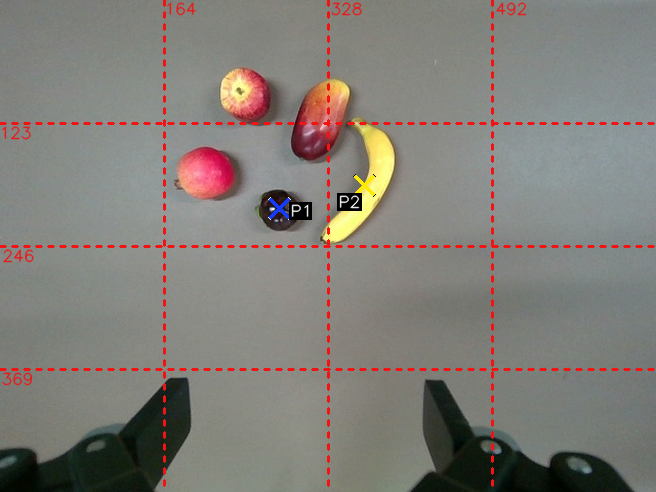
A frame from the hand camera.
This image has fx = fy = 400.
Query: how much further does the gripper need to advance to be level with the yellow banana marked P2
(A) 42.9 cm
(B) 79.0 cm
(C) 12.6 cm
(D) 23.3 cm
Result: A
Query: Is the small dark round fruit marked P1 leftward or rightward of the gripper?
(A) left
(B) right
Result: A
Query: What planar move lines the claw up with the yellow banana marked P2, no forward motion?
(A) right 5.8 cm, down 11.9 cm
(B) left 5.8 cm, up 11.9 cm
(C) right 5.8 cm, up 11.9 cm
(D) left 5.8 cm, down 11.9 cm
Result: C
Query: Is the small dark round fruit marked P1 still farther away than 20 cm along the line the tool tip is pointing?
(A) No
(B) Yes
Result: B
